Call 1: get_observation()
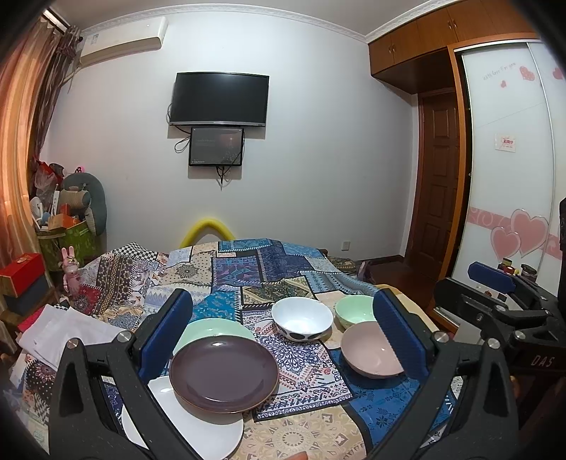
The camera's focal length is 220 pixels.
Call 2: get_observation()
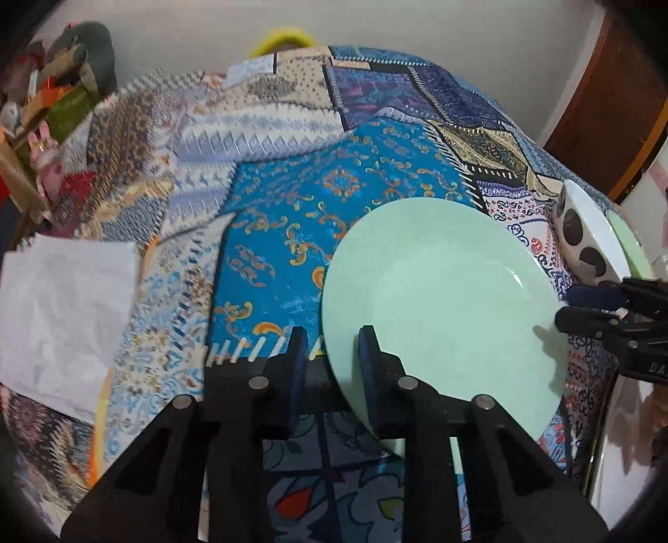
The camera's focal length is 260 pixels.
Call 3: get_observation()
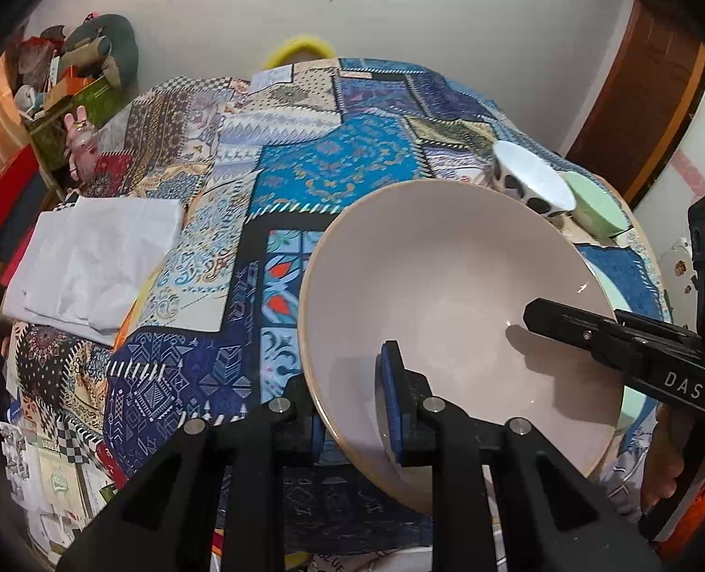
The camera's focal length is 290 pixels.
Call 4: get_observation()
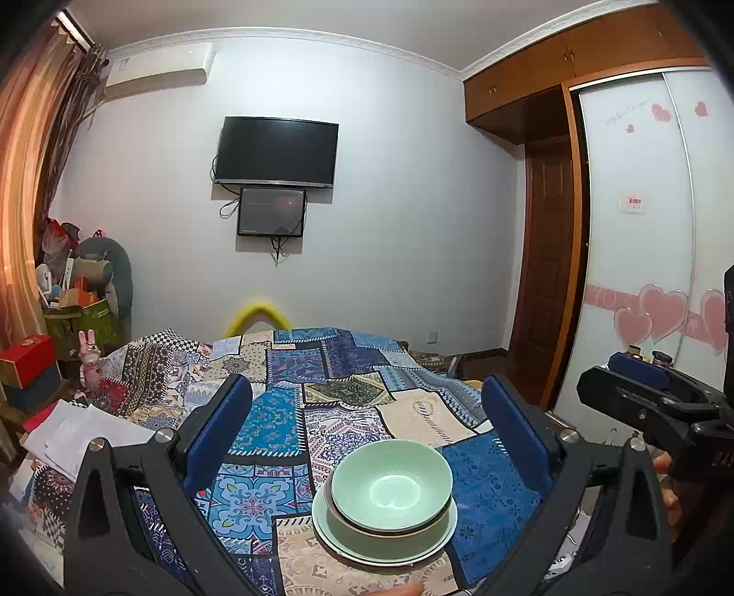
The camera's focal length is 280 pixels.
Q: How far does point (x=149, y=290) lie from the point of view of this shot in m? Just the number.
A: 1.401
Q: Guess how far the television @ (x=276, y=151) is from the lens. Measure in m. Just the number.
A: 1.469
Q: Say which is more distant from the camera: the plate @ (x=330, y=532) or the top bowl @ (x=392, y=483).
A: top bowl
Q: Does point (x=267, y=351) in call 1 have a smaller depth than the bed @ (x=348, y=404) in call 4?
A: Yep.
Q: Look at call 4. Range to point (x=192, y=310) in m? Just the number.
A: 1.534
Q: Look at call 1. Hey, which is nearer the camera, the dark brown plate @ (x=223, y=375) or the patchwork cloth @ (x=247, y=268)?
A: dark brown plate
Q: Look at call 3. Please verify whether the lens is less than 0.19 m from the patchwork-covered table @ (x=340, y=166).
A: Nope.
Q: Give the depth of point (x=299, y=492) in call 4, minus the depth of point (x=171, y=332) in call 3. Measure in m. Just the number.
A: 0.161
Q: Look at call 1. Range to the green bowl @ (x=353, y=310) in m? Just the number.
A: 0.542
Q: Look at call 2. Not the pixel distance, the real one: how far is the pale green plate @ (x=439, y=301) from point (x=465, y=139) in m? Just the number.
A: 0.273
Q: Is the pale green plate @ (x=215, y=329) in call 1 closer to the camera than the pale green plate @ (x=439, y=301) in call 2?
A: Nope.
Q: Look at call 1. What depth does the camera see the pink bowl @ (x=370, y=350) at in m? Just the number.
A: 0.389
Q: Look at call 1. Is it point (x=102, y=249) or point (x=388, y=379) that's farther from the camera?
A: point (x=102, y=249)
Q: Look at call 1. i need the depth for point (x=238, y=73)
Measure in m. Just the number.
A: 1.337
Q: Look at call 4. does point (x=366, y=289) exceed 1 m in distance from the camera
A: Yep.
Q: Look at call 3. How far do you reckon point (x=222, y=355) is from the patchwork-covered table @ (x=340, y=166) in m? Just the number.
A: 0.256
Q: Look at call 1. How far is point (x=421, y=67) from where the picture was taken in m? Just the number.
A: 1.215
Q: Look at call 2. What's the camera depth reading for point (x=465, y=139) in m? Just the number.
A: 0.290
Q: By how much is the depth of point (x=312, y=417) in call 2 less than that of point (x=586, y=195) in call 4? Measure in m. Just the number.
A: 0.969
